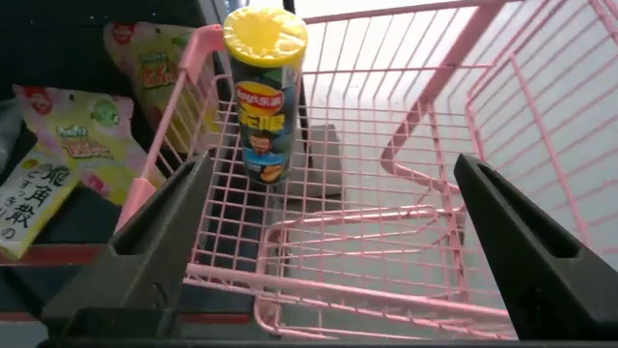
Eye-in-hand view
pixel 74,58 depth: 538 millimetres
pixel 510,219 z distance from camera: 86 millimetres
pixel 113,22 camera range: 463 millimetres
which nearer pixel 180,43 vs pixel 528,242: pixel 528,242
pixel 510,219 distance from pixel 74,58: 668 millimetres
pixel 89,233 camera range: 509 millimetres
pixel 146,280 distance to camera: 73 millimetres
